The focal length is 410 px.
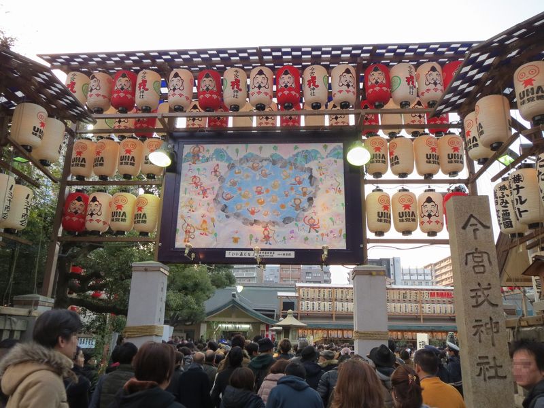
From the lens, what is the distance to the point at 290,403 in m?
3.73

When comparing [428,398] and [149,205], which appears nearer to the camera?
[428,398]

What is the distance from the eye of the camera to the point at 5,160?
9.63 meters

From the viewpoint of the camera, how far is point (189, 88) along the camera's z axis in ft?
32.4

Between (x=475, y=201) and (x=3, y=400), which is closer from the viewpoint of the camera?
(x=3, y=400)

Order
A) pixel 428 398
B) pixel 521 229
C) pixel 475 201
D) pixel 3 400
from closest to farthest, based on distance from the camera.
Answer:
1. pixel 3 400
2. pixel 428 398
3. pixel 475 201
4. pixel 521 229

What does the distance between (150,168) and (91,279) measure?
269 inches

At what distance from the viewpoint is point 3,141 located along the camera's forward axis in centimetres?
864

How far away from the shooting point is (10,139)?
27.3 feet

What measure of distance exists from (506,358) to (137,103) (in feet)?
29.4

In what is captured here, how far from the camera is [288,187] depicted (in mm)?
9680

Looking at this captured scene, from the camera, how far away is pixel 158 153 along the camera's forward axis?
30.2 feet

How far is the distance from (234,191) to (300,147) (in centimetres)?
193

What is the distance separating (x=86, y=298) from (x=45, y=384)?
1486cm

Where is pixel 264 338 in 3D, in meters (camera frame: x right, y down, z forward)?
(-0.12, 2.12, 6.52)

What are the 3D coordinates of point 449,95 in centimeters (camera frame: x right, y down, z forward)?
(348, -213, 812)

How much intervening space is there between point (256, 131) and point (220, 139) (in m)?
0.91

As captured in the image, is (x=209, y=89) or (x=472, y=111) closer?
(x=472, y=111)

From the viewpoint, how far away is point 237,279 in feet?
220

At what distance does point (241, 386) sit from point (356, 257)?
17.3ft

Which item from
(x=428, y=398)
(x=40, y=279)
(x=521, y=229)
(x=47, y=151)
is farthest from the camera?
(x=40, y=279)

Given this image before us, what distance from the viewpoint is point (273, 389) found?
3.88 meters

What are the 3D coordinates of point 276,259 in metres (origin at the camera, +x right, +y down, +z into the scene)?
(0.10, 1.23, 9.17)
